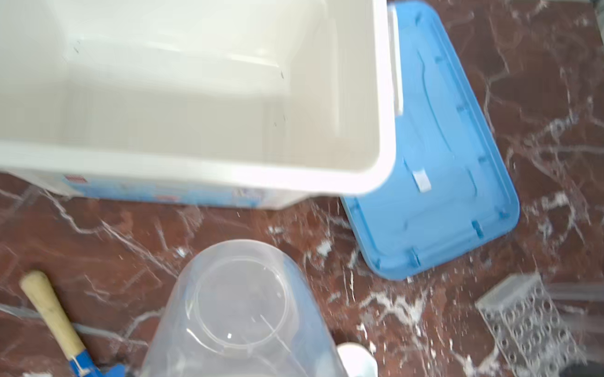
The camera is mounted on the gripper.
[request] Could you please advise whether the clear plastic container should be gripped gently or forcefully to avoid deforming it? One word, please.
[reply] Gently
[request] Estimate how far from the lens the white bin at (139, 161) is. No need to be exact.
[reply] 7 inches
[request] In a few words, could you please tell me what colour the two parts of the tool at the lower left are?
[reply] Tan handle, blue other end
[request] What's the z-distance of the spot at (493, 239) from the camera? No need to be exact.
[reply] 18 inches
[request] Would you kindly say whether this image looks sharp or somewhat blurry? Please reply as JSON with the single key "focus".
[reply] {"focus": "somewhat blurry"}
